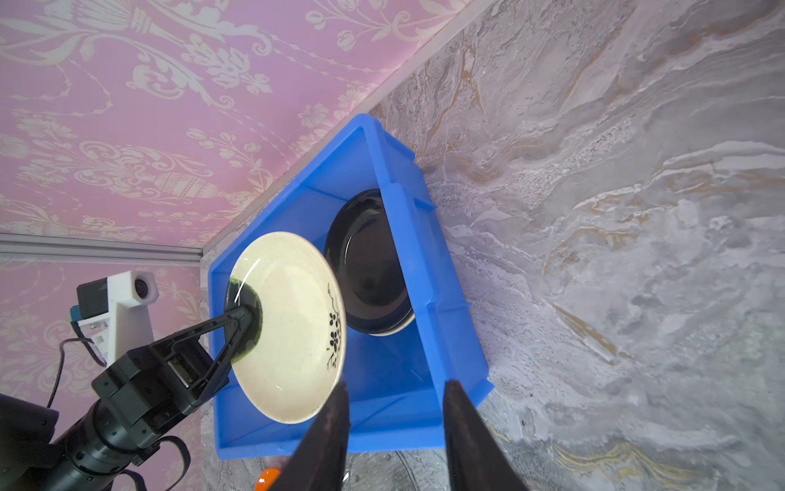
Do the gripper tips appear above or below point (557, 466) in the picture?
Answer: above
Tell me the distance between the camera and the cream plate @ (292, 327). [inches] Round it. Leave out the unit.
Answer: 10
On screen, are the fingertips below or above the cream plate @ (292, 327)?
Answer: below
